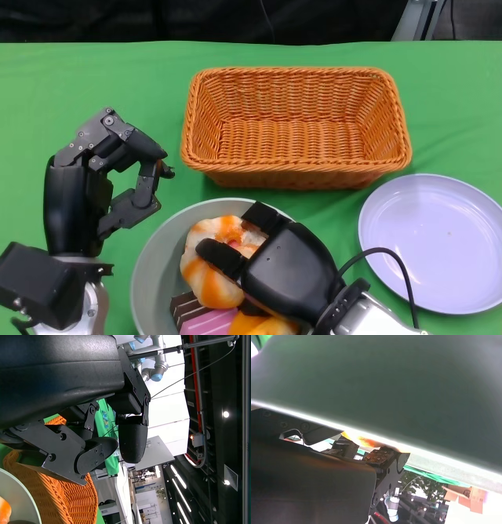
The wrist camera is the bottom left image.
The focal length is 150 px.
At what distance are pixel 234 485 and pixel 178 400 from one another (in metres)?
2.67

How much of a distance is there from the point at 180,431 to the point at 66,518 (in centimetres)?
209.7

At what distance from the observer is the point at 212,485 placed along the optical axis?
4.42m

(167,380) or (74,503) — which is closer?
(74,503)

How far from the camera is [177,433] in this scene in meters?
2.19

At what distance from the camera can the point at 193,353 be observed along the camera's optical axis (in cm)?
346.7

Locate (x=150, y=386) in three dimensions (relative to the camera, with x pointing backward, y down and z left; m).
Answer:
(-1.944, -0.552, -0.286)

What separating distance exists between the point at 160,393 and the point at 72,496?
181.1cm

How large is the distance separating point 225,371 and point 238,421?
1040 mm

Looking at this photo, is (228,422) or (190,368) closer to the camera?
(228,422)

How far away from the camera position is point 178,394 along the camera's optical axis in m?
2.05

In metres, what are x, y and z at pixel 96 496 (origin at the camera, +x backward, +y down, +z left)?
(-0.464, 0.203, 0.098)

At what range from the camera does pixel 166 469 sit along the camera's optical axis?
4.75 m

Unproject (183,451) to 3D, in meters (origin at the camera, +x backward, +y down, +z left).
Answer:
(-2.458, 0.358, -0.894)

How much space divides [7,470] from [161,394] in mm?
1945

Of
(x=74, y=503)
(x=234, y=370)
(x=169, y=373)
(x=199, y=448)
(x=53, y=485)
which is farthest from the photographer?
(x=199, y=448)

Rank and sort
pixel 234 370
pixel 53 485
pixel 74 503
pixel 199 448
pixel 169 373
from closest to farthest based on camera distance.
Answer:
pixel 53 485 < pixel 74 503 < pixel 169 373 < pixel 234 370 < pixel 199 448

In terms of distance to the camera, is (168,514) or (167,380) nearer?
(167,380)

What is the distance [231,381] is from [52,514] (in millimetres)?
3476

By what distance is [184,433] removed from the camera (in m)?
2.23

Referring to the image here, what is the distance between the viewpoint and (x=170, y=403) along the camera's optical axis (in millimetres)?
2053

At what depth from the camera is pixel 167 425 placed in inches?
81.97

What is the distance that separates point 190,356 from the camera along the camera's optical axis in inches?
149.72
